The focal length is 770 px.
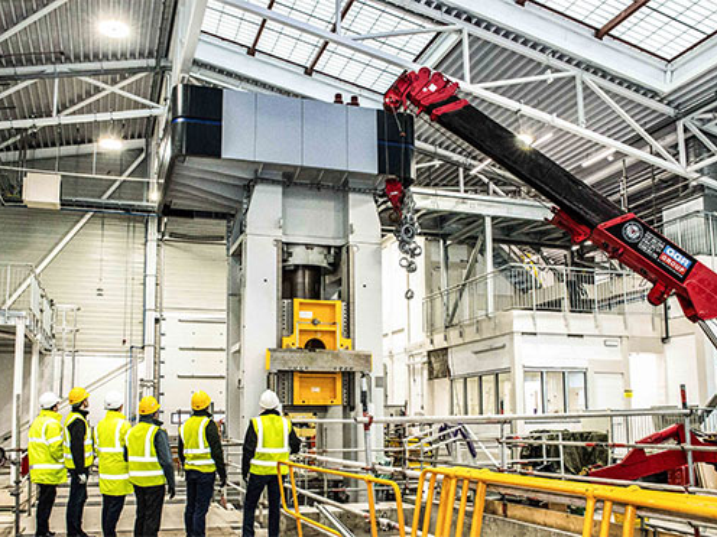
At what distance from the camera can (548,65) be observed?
55.4ft

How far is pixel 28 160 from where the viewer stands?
24953 millimetres

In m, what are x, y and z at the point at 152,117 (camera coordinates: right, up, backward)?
(-6.69, 4.90, -24.82)

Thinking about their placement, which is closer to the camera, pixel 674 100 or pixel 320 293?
pixel 320 293

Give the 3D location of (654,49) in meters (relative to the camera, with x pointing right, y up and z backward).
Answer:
(6.40, 4.75, -16.89)

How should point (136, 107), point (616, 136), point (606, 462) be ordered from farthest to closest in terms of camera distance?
point (136, 107) → point (616, 136) → point (606, 462)

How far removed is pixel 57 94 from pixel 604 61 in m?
13.9

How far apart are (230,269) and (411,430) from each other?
11.5 metres

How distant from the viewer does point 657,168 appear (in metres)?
21.4

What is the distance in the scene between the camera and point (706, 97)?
58.4 feet

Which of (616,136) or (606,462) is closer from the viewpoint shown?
(606,462)

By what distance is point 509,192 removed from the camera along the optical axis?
24159 millimetres

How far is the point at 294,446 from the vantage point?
8.30 meters

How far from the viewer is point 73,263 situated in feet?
81.4

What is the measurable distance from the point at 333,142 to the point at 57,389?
1616 centimetres

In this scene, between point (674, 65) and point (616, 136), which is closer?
point (674, 65)

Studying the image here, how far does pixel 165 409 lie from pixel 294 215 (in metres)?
13.4

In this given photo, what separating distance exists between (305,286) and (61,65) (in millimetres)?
11564

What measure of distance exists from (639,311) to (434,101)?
12070 mm

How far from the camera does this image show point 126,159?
26114 millimetres

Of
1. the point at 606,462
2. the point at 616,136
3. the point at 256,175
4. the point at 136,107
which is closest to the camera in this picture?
the point at 256,175

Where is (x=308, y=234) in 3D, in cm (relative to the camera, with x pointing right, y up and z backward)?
(-82, 56, -1267)

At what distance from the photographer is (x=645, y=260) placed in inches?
424
